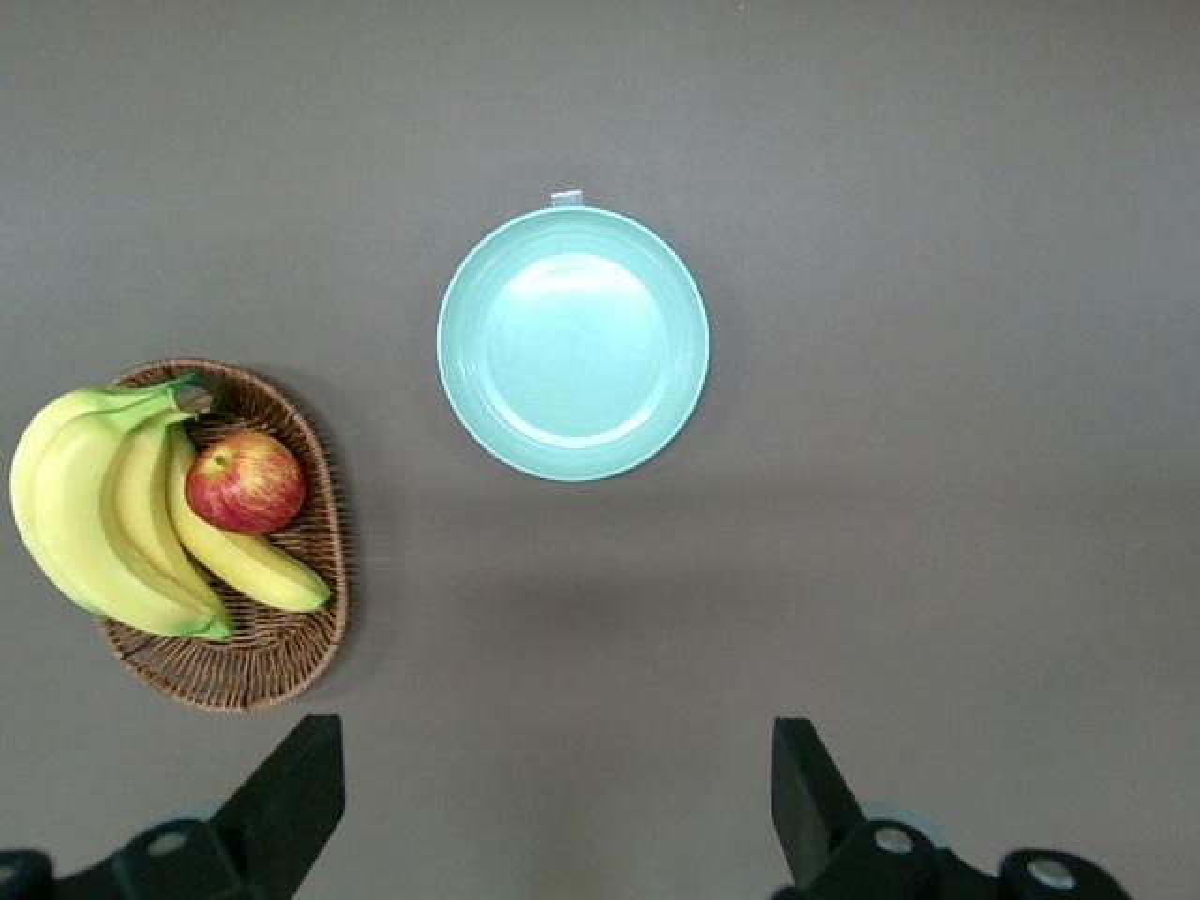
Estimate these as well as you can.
- If the camera pans steadily, which direction, left or right, keeps the basket @ (276, 651) in view the longest?
- Left
- When adding a border on one side to centre the apple, which side is left without a border, right or left?
- Right
- If a crop mistakenly cut the apple out of the photo, which half was kept, right or left?
- Right
- From the middle of the image, which direction, right or left, should a sideways sweep go so that it meets the basket @ (276, 651) on its way to the border?
- Left
